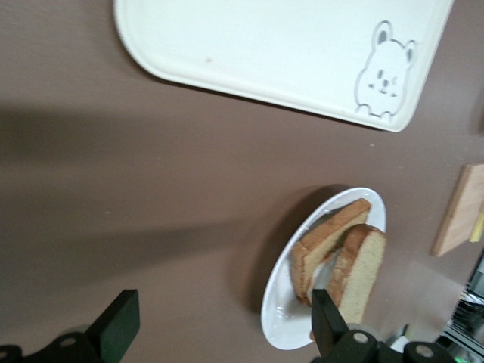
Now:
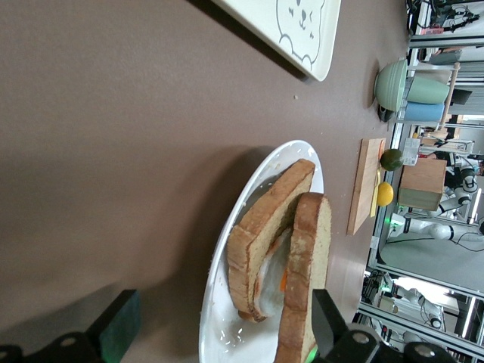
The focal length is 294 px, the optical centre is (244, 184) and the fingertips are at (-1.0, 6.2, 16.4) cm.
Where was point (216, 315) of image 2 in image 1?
[278, 294]
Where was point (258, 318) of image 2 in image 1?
[310, 304]
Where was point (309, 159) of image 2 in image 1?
[368, 199]
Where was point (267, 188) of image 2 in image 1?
[328, 218]
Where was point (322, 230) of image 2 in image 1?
[368, 254]
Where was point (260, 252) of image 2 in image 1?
[314, 260]
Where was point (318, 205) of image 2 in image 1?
[364, 237]
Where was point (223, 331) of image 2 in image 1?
[282, 305]
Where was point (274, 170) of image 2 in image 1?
[336, 205]
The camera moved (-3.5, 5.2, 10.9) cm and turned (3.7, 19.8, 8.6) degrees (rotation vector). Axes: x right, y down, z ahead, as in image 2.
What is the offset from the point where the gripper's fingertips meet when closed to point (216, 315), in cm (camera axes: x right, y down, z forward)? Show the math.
Match in image 1: (278, 294)
Lens distortion: small
Corrected for the turn = (278, 294) rotated by (-3.7, -19.8, -8.6) degrees = (193, 319)
Shift in x = 193 - 216 = -23 px
Pixels from centre = 193 - 244 = -51 px
Depth = (focal length * move right - pixels from centre * move ahead) / shift = (294 * (-3.5) - (-51) * 10.9) / (-23) = (-1029 - (-555.9)) / (-23) = -473.1 / (-23) = 20.6 cm
Right of the camera = (x - centre x) * depth / focal length = (216 - 244) * 20.6 / 294 = -2.0 cm
Down from the camera = (y - centre y) * depth / focal length = (315 - 184) * 20.6 / 294 = 9.2 cm
From the fingertips = (right, down, depth) - fingertips = (-2.0, 9.2, 20.6) - (-1.0, 6.2, 16.4) = (-1.0, 3.0, 4.2) cm
Between the fingers? no
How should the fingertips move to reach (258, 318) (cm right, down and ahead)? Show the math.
Match in image 1: (310, 304)
Lens distortion: small
Corrected for the turn = (310, 304) rotated by (-3.7, -19.8, -8.6) degrees = (227, 319)
Shift in x = 227 - 258 = -31 px
Pixels from centre = 227 - 244 = -17 px
Depth = (focal length * move right - pixels from centre * move ahead) / shift = (294 * (-3.5) - (-17) * 10.9) / (-31) = (-1029 - (-185.3)) / (-31) = -843.7 / (-31) = 27.2 cm
Right of the camera = (x - centre x) * depth / focal length = (258 - 244) * 27.2 / 294 = 1.3 cm
Down from the camera = (y - centre y) * depth / focal length = (318 - 184) * 27.2 / 294 = 12.4 cm
From the fingertips = (right, down, depth) - fingertips = (1.3, 12.4, 27.2) - (-1.0, 6.2, 16.4) = (2.3, 6.2, 10.8) cm
Between the fingers? no
